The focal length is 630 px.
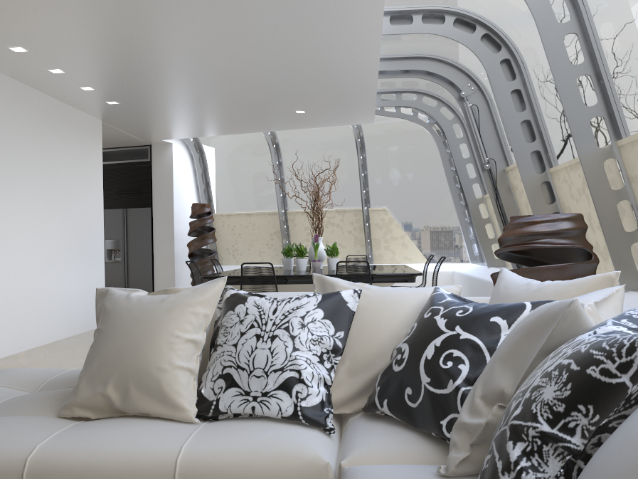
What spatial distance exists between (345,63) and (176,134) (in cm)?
454

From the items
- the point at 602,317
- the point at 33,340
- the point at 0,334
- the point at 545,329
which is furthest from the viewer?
the point at 33,340

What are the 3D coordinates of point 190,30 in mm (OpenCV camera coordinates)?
(-1077, -1753, 5332)

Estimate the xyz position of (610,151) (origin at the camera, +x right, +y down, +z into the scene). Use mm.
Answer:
(1964, -594, 4254)

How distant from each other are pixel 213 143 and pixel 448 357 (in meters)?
10.2

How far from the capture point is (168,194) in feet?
36.0

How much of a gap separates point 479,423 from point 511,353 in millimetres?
188

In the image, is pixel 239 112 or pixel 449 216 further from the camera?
pixel 449 216

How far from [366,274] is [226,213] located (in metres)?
5.59

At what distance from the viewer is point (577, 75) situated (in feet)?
14.0

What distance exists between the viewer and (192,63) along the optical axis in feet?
20.6

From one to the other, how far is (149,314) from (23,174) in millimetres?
5341

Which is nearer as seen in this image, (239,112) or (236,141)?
(239,112)

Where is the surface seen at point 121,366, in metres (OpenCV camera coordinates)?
(-0.70, 0.45, 2.21)

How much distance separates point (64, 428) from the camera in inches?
83.0

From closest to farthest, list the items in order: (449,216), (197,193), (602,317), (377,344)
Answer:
1. (602,317)
2. (377,344)
3. (449,216)
4. (197,193)

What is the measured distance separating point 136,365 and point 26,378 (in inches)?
41.0

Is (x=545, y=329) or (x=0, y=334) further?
(x=0, y=334)

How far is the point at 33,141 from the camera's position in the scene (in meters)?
7.08

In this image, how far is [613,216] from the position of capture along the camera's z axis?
4248 mm

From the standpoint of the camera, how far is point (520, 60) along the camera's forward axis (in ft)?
18.9

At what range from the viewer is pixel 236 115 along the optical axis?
8.78 metres

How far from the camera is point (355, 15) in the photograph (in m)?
5.04
